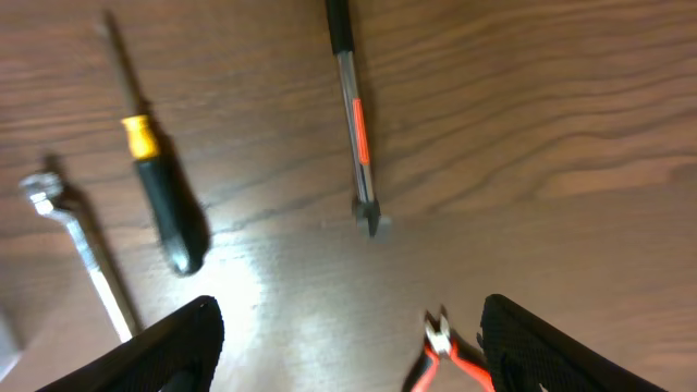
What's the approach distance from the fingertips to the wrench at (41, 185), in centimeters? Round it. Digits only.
12

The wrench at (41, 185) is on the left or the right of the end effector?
left

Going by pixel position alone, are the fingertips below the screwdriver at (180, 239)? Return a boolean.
True

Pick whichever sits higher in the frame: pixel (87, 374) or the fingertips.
The fingertips

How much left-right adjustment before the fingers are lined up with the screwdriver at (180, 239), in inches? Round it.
left 4

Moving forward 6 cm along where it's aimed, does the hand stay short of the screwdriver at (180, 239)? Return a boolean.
True

